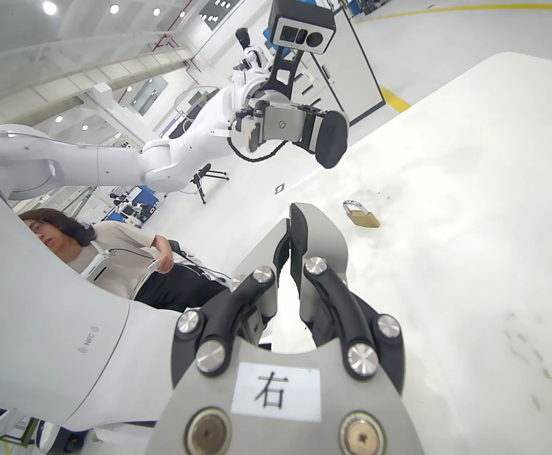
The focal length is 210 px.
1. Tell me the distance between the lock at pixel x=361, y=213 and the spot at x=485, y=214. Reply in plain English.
5.7 in
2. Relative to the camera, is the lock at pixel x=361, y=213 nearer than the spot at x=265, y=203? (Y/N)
Y
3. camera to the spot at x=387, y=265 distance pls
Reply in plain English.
I'd estimate 10.6 in.
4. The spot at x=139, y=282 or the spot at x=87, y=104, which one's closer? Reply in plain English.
The spot at x=139, y=282 is the nearer one.
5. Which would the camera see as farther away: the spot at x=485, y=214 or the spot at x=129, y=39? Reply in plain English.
The spot at x=129, y=39 sits farther back.
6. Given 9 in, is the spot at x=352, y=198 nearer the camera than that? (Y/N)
N
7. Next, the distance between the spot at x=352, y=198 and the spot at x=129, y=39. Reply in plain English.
Approximately 253.9 in.
